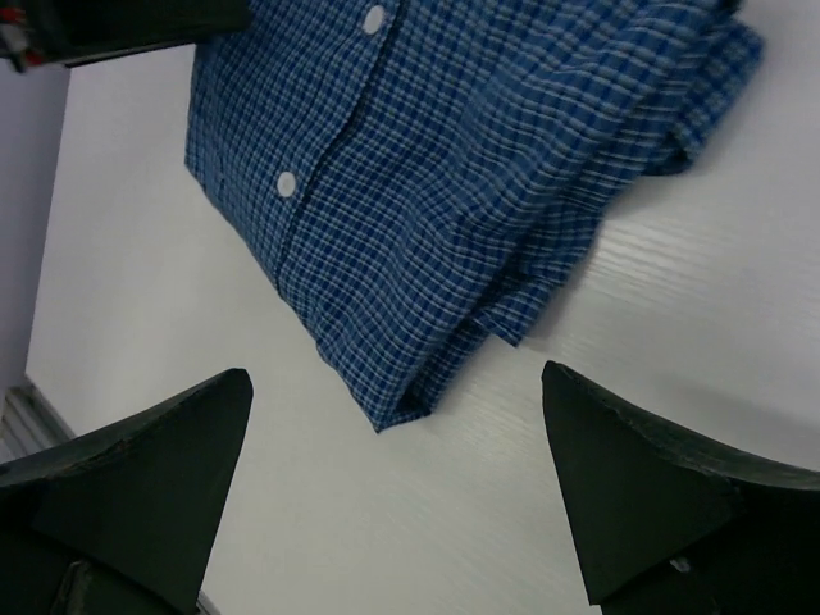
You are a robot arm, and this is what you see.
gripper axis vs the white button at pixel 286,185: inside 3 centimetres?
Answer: No
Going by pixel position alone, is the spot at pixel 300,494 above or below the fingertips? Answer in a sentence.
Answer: In the 2D image, the spot at pixel 300,494 is below the fingertips.
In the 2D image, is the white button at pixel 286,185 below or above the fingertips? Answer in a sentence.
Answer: In the 2D image, the white button at pixel 286,185 is above the fingertips.
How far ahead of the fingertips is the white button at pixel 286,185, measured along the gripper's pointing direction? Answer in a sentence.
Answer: The approach-axis offset between the TCP and the white button at pixel 286,185 is 13.9 centimetres.
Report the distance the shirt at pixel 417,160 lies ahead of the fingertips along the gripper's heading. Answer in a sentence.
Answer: Ignoring sideways offset, the shirt at pixel 417,160 is ahead of the fingertips along the tool axis by 12.2 centimetres.
